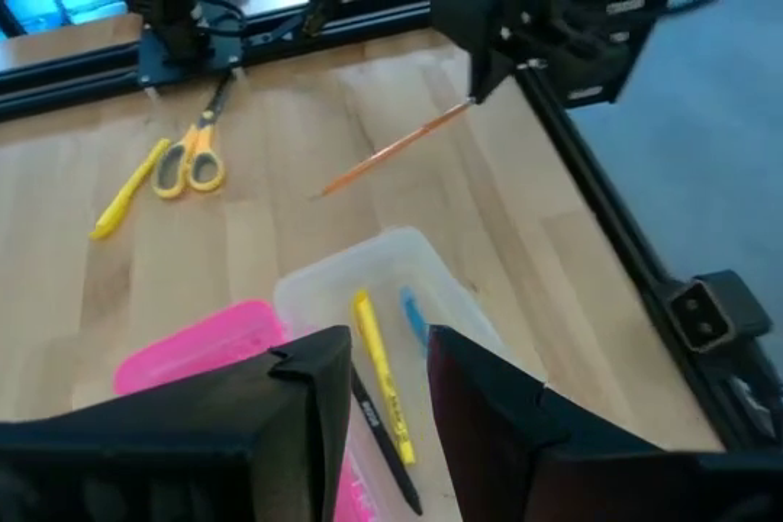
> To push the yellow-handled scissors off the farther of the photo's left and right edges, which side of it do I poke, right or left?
Left.
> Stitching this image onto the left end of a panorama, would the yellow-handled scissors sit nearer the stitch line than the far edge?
No.
